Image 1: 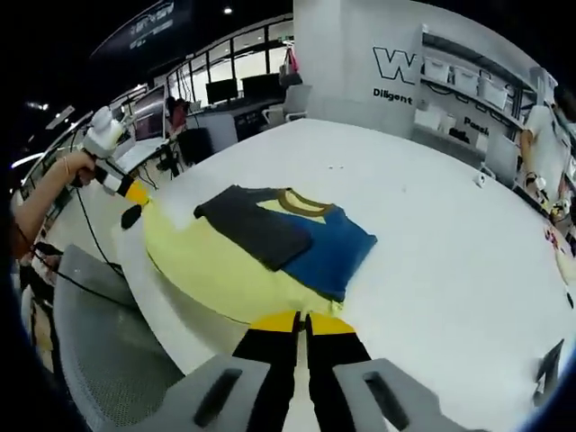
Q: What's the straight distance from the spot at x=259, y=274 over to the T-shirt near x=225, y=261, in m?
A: 0.062 metres
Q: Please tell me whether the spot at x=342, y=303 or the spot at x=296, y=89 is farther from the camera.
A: The spot at x=296, y=89
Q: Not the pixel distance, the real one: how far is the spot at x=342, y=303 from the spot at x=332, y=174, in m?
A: 0.373 metres
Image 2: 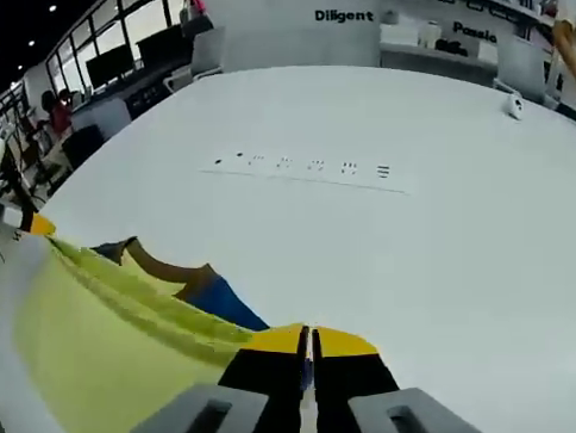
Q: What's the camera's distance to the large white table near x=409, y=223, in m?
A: 0.226 metres
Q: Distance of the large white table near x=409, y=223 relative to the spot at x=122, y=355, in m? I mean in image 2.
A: 0.297 metres
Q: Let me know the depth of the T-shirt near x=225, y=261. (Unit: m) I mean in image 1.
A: 0.295 metres
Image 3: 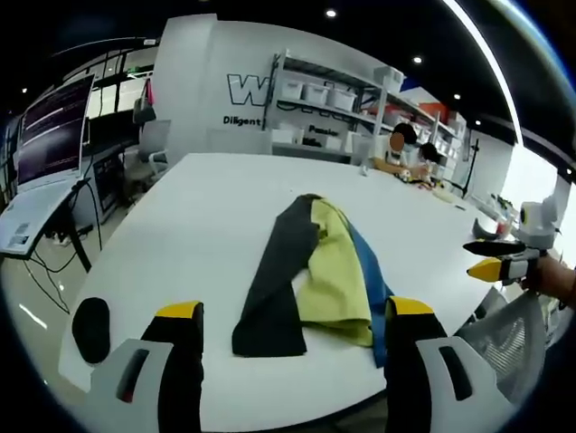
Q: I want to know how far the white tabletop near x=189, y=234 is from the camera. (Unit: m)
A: 0.353 metres
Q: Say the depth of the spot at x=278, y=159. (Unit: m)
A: 1.087 metres
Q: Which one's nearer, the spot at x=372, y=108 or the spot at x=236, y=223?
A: The spot at x=236, y=223
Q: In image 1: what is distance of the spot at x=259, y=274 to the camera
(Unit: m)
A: 0.285 metres
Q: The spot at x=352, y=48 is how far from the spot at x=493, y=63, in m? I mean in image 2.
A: 1.284 metres
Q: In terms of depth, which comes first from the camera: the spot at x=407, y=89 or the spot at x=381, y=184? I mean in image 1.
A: The spot at x=381, y=184
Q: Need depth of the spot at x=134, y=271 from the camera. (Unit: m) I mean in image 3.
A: 0.235 metres
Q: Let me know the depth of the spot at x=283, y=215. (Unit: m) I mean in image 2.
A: 0.258 metres
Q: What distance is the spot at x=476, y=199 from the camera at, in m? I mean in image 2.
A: 0.233 metres
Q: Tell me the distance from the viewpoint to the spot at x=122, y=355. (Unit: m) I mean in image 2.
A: 0.158 metres
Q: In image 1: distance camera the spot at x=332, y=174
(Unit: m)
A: 0.521 metres
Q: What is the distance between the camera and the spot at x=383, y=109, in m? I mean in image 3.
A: 2.158 metres
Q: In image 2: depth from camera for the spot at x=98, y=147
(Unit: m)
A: 1.820 metres
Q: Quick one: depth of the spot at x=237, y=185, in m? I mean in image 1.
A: 0.478 metres
